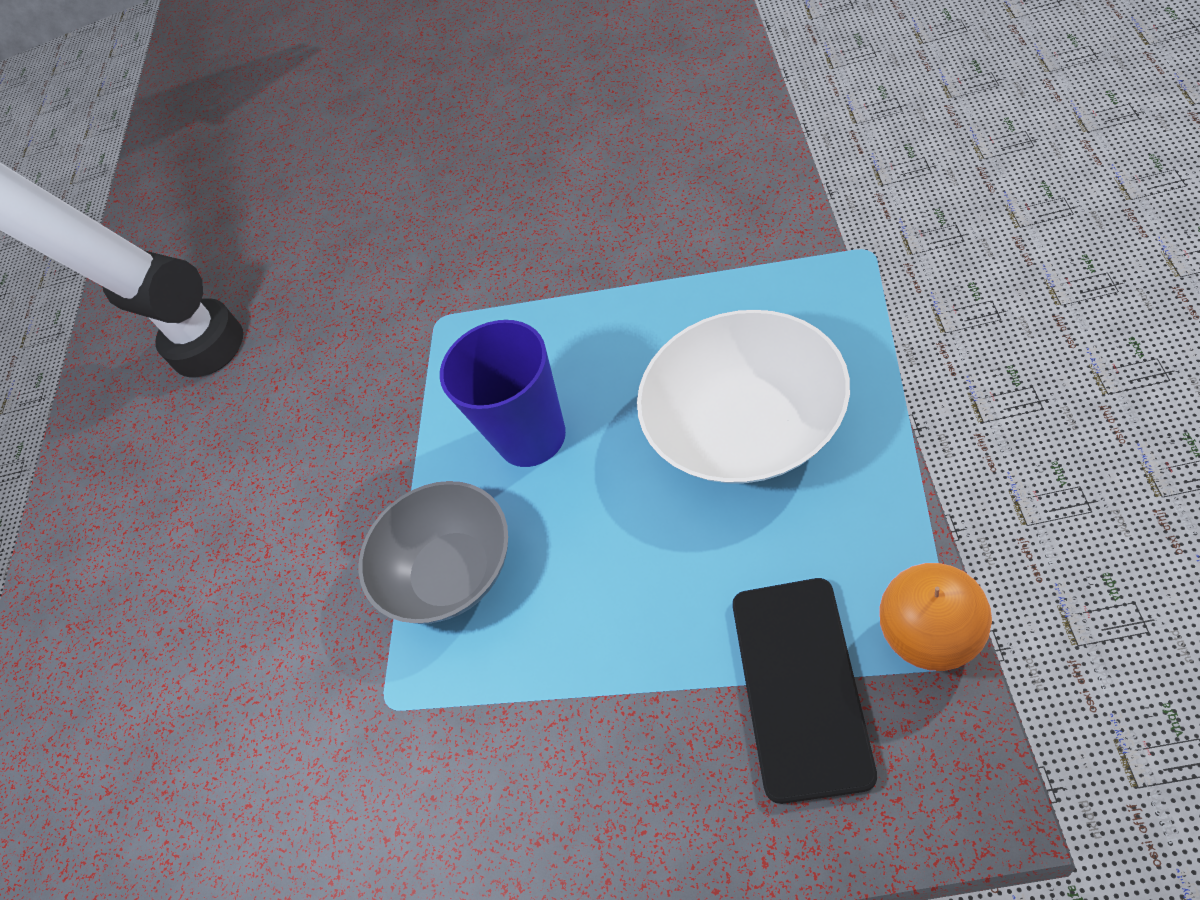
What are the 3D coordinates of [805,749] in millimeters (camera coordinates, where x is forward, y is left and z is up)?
(604, -127, -185)

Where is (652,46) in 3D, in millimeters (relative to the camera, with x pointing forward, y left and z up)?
(1047, -56, 432)

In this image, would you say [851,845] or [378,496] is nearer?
[851,845]

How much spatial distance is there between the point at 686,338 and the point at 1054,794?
3.425ft

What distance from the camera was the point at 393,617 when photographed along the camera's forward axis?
69.2 centimetres

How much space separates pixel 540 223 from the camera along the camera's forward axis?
0.936 metres

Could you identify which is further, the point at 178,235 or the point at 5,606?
the point at 178,235

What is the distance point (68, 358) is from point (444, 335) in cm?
41.5

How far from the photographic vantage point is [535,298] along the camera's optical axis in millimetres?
883

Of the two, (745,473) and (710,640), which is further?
(745,473)

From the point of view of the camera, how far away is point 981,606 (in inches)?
22.95

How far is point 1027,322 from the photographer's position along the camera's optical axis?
1.851 metres

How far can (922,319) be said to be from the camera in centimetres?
191.2

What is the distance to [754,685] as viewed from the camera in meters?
0.633

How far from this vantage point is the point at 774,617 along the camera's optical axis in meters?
0.655

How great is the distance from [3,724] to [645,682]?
20.21 inches

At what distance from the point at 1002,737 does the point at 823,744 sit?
10.6 centimetres
